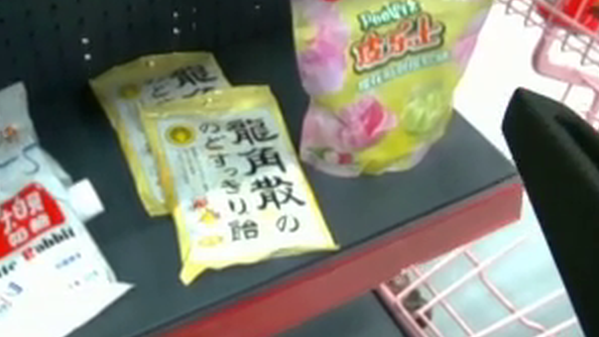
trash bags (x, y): Not found
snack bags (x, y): 236,176
